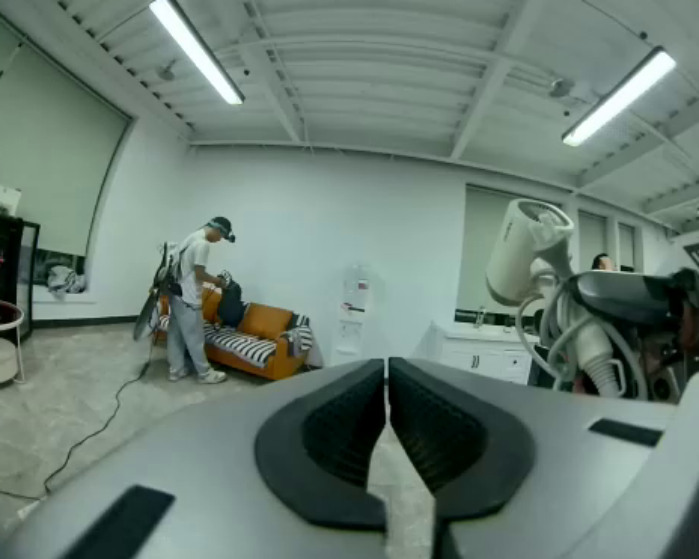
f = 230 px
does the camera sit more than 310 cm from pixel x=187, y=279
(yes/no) No
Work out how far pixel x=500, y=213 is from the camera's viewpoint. About 230 cm from the camera.
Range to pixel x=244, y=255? It's 259 cm away.
